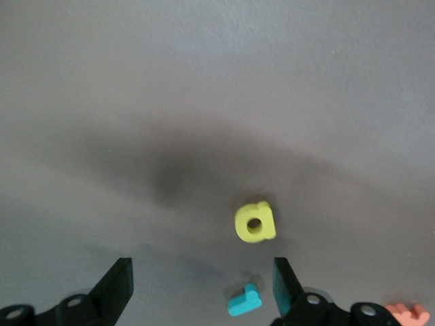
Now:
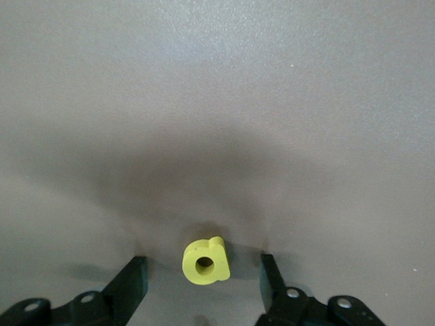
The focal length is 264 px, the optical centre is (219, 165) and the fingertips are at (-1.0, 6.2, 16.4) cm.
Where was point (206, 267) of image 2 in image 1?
[256, 226]
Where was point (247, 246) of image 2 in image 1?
[290, 210]
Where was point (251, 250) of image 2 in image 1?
[293, 213]
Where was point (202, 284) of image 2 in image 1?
[251, 242]
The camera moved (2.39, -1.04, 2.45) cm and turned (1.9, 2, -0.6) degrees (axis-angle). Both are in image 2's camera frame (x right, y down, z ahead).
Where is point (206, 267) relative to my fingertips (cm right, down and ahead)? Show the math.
In image 1: (256, 226)
Lens distortion: small
With the camera's turn undone = (256, 226) rotated by (-1.9, -2, 0.6) degrees = (246, 235)
Shift in x = 246 - 206 = 40 px
Pixels from centre = 246 - 219 = 27 px
Depth = (focal length * move right - pixels from centre * move ahead) / shift = (264 * 2.39 - 27 * 2.45) / 40 = (630.96 - 66.15) / 40 = 564.81 / 40 = 14.1 cm
Right of the camera = (x - centre x) * depth / focal length = (206 - 219) * 14.1 / 264 = -0.7 cm
Down from the camera = (y - centre y) * depth / focal length = (267 - 165) * 14.1 / 264 = 5.4 cm
Offset = (right, down, depth) - fingertips = (-0.7, 5.4, 14.1) - (-1.0, 6.2, 16.4) = (0.3, -0.8, -2.3) cm
If I closed now, would that point be between the fingertips? yes
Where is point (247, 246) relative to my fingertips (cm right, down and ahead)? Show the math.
In image 1: (290, 210)
Lens distortion: small
With the camera's turn undone = (290, 210) rotated by (-1.9, -2, 0.6) degrees = (280, 219)
Shift in x = 280 - 247 = 33 px
Pixels from centre = 280 - 219 = 61 px
Depth = (focal length * move right - pixels from centre * move ahead) / shift = (264 * 2.39 - 61 * 2.45) / 33 = (630.96 - 149.45) / 33 = 481.51 / 33 = 14.6 cm
Right of the camera = (x - centre x) * depth / focal length = (247 - 219) * 14.6 / 264 = 1.5 cm
Down from the camera = (y - centre y) * depth / focal length = (246 - 165) * 14.6 / 264 = 4.5 cm
Offset = (right, down, depth) - fingertips = (1.5, 4.5, 14.6) - (-1.0, 6.2, 16.4) = (2.5, -1.7, -1.8) cm
If I closed now, would that point be between the fingertips? no
